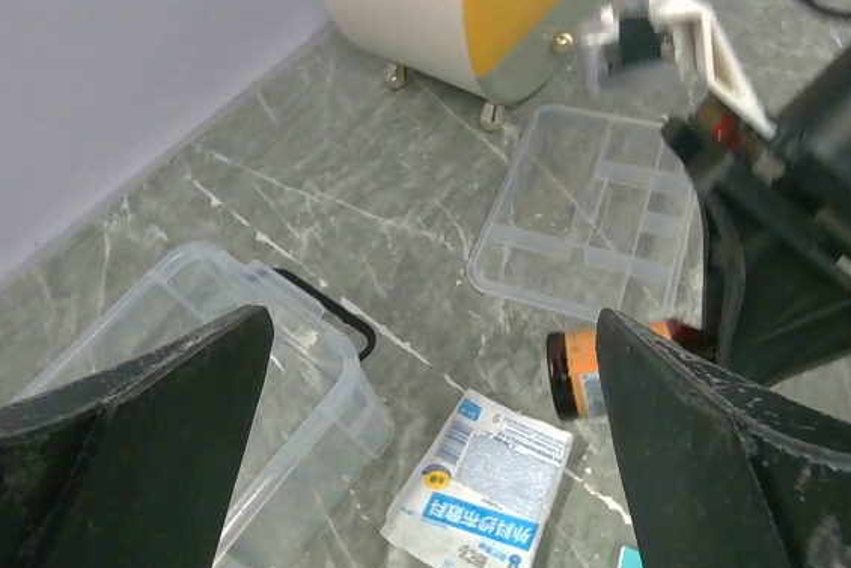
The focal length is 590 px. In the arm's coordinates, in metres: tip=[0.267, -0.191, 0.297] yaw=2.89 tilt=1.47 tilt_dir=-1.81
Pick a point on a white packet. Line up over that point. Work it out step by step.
White packet: at (467, 514)
Where the gripper would land: (516, 522)
Gap right in the picture ≈ -0.030 m
Gap up in the picture ≈ 0.006 m
Picture right, in the arm's axes = (cos(yaw), sin(yaw)) = (cos(2.89), sin(2.89)) = (-0.969, 0.249)
Picture up, in the arm's axes = (-sin(yaw), cos(yaw)) = (-0.249, -0.969)
Move = gap right · picture right + gap up · picture up = -0.030 · (-0.969, 0.249) + 0.006 · (-0.249, -0.969) = (0.028, -0.013) m
New position = tip + move = (0.267, -0.191) + (0.028, -0.013) = (0.295, -0.204) m
Distance to move = √(0.028² + (-0.013)²) = 0.031 m
Lined up already (within 0.02 m)? 0.031 ≥ 0.02, so no
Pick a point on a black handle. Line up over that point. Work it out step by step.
Black handle: at (351, 318)
Where the gripper would land: (516, 522)
Gap right in the picture ≈ -0.126 m
Gap up in the picture ≈ 0.156 m
Picture right, in the arm's axes = (cos(yaw), sin(yaw)) = (cos(2.89), sin(2.89)) = (-0.969, 0.249)
Picture up, in the arm's axes = (-sin(yaw), cos(yaw)) = (-0.249, -0.969)
Move = gap right · picture right + gap up · picture up = -0.126 · (-0.969, 0.249) + 0.156 · (-0.249, -0.969) = (0.083, -0.183) m
New position = tip + move = (0.267, -0.191) + (0.083, -0.183) = (0.350, -0.374) m
Distance to move = √(0.083² + (-0.183)²) = 0.201 m
Lined up already (within 0.02 m)? 0.201 ≥ 0.02, so no
